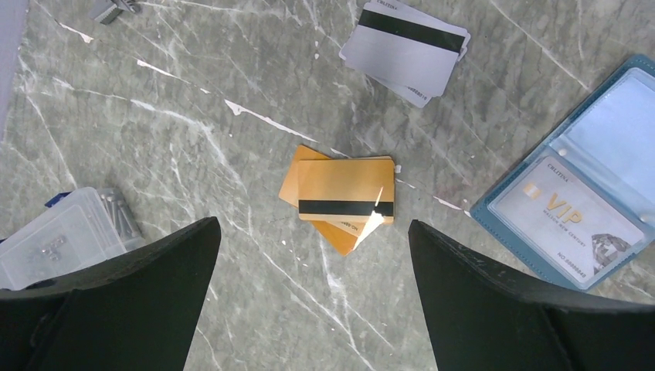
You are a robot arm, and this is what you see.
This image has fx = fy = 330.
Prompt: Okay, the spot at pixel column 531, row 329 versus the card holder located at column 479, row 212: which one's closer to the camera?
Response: the spot at pixel column 531, row 329

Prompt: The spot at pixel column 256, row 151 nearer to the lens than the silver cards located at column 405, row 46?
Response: nope

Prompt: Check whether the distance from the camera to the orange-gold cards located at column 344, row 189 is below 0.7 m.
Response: yep

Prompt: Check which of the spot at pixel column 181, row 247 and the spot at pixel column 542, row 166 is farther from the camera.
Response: the spot at pixel column 542, row 166

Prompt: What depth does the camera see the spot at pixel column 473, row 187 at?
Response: 0.272 m

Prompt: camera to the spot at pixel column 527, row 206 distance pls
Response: 0.255 m

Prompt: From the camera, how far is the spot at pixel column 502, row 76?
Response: 0.258 m

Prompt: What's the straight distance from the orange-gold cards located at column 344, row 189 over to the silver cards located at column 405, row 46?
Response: 0.129 m

